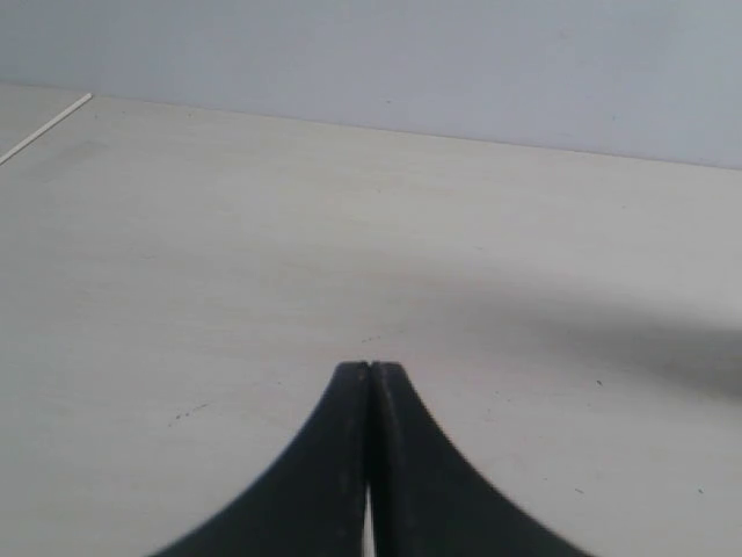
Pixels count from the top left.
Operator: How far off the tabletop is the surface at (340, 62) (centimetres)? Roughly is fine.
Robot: 7 cm
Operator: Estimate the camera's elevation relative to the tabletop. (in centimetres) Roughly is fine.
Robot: 27 cm
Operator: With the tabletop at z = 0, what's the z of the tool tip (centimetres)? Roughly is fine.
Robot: 17 cm
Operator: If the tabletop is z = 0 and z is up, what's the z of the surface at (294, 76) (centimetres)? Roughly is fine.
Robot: 5 cm
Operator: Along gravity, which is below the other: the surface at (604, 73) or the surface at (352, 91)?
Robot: the surface at (352, 91)
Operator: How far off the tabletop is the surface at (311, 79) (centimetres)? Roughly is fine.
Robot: 5 cm
